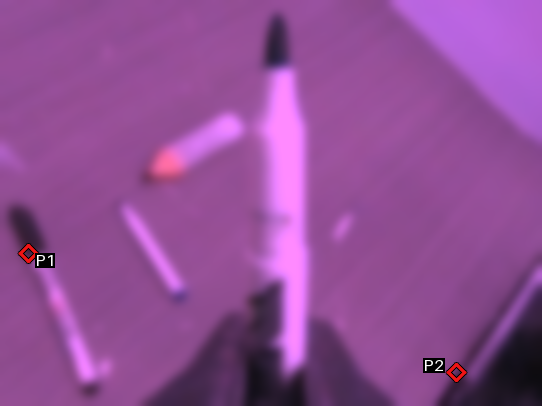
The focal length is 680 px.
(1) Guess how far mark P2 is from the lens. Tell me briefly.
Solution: Estimated at 549 millimeters.
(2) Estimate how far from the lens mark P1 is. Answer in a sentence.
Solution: I'd estimate 456 millimeters.
